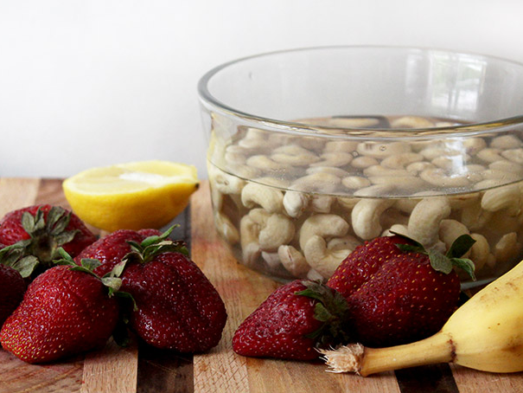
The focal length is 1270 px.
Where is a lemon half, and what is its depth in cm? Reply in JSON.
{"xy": [130, 193], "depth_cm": 56.7}
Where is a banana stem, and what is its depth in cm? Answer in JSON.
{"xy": [390, 355], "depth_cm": 45.9}
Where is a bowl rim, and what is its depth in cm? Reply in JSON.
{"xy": [399, 133], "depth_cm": 48.5}
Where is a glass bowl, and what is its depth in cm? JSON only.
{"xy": [377, 153], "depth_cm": 49.8}
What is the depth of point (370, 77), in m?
0.614
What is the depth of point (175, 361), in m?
0.474
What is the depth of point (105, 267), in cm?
48.6
